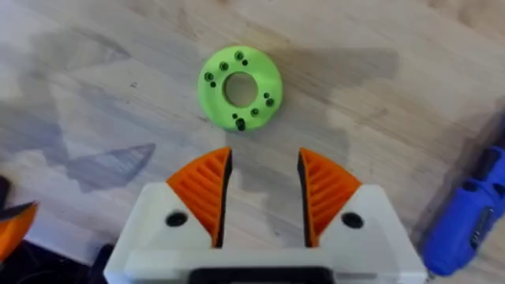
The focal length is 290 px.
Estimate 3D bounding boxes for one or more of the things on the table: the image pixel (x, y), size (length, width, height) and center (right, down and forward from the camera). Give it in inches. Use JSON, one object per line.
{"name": "green ring", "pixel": [212, 76], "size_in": [3.4, 3.4, 0.8], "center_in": [-0.5, -2.3, 12.3]}

